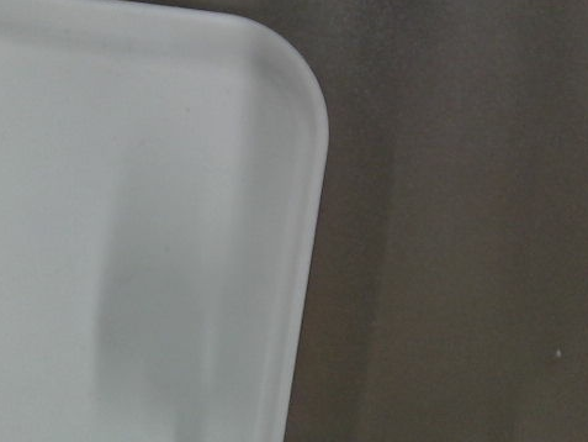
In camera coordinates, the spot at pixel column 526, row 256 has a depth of 0.173 metres.
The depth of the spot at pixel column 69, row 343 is 0.180 metres.
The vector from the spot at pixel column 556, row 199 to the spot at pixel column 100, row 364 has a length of 0.149 metres.
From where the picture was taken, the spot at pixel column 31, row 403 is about 0.180 metres away.
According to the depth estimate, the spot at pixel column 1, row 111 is 0.182 metres from the camera.
